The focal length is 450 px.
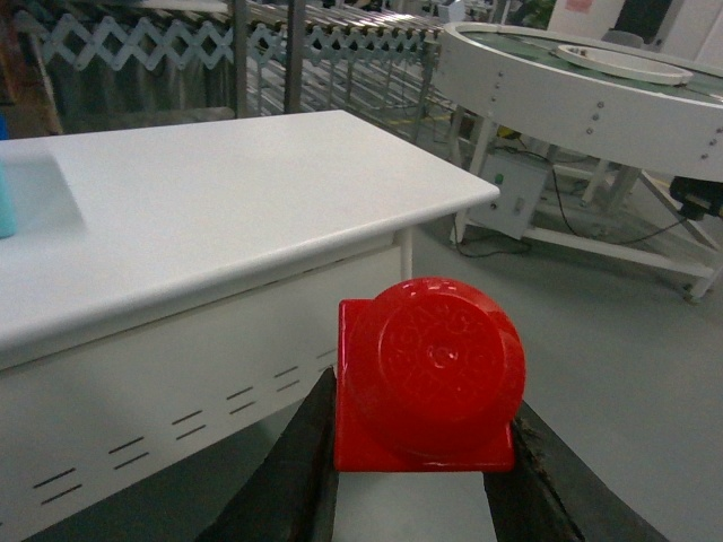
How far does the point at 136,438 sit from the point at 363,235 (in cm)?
44.0

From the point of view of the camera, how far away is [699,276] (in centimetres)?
195.6

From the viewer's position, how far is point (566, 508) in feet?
0.213

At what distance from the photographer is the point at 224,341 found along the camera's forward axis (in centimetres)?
69.6

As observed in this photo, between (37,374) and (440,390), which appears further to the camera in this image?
(37,374)

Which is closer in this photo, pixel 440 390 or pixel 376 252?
pixel 440 390

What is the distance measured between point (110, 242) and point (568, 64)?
204.5cm

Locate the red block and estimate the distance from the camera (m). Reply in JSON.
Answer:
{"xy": [428, 390], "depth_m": 0.068}

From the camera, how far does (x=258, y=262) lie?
0.543m

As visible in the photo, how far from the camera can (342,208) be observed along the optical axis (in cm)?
67.6

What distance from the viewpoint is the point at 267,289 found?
72.2cm

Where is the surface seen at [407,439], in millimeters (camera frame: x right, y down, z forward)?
(6, 24, 69)

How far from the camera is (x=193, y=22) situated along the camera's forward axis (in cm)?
166.0

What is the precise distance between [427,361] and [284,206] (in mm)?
614

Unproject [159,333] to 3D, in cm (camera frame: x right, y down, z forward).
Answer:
(-28.1, 7.0, 61.8)

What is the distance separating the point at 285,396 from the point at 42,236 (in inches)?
18.25

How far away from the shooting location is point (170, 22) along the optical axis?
1.623 meters

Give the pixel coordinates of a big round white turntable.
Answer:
[565, 80]

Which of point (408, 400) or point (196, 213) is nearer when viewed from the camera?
point (408, 400)
